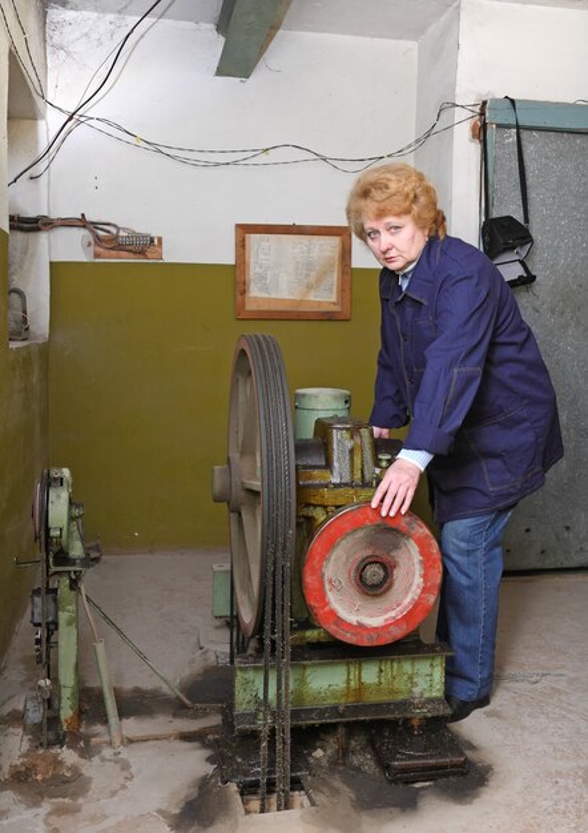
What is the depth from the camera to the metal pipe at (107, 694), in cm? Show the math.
Edges: (99, 639), (118, 748)
Real span parallel to the image plane ≈ 31.8 cm
Span in the image = √((118 - 99)² + (748 - 639)²) = 111 px
Focal length ≈ 820 px
Depth = focal length × real span / span in the image = 820 × 31.8 / 111 = 234.9 cm
